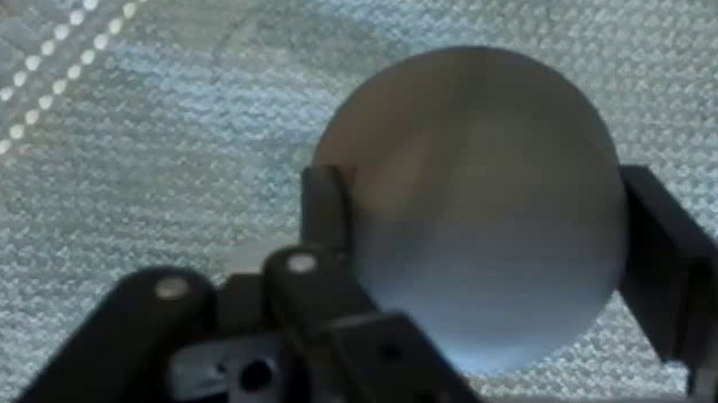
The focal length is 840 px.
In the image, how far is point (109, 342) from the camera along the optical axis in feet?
0.35

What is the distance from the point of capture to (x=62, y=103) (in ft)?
0.73

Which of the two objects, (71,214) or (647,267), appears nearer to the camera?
(647,267)

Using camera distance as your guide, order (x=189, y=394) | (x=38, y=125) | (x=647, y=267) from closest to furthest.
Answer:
(x=189, y=394), (x=647, y=267), (x=38, y=125)

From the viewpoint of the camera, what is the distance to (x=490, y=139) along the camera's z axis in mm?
155

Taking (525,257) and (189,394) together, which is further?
(525,257)

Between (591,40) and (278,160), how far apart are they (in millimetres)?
93

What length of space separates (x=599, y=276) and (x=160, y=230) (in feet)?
0.41

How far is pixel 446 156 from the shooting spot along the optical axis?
0.15 metres

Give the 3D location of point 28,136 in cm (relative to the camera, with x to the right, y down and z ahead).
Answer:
(-8.9, -1.8, 22.3)

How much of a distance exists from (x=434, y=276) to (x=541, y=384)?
117 millimetres

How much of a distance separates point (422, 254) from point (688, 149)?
126mm

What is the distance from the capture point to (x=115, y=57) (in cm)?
22.1

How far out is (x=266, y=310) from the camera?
4.83 inches

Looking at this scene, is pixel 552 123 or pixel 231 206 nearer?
pixel 552 123

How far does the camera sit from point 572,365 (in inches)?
10.02

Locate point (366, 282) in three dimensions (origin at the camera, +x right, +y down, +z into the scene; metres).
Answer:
(0.001, 0.014, 0.153)

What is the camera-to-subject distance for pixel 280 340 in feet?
0.39

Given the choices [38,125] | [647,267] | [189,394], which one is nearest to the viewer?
[189,394]

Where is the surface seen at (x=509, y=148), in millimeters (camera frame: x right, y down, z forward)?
(27, -10, 155)

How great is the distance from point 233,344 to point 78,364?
22 mm

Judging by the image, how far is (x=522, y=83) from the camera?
16.1cm

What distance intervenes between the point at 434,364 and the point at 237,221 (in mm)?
145
